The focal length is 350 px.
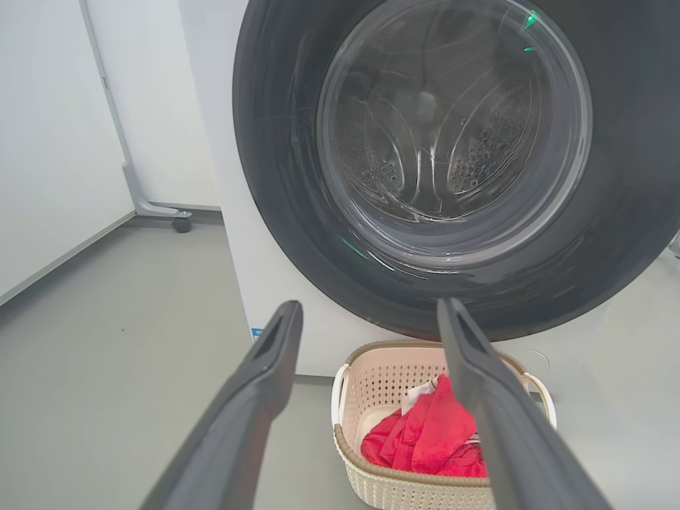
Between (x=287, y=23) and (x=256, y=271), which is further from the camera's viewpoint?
(x=256, y=271)

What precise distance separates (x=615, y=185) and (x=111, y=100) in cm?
110.7

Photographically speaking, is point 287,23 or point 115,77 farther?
point 115,77

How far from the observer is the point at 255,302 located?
54.4cm

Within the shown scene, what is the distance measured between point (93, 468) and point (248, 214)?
426 millimetres

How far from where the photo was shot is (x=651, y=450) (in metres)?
0.487

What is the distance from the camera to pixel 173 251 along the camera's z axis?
3.374 feet

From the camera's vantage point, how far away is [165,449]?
20.81 inches

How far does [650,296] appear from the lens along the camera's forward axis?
811 mm

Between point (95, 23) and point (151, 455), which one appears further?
point (95, 23)

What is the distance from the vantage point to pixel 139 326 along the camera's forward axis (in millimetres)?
761

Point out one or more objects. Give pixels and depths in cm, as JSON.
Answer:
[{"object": "steel perforated drum", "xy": [485, 152], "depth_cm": 40.9}]

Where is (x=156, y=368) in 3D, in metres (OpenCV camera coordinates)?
(-0.335, 0.209, 0.662)

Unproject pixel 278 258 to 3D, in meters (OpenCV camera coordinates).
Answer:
(-0.085, 0.006, 0.492)

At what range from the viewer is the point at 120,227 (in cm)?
115.1

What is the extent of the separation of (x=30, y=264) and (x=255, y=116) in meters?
0.697

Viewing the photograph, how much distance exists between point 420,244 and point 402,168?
101 millimetres

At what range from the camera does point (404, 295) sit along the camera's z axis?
0.441 metres
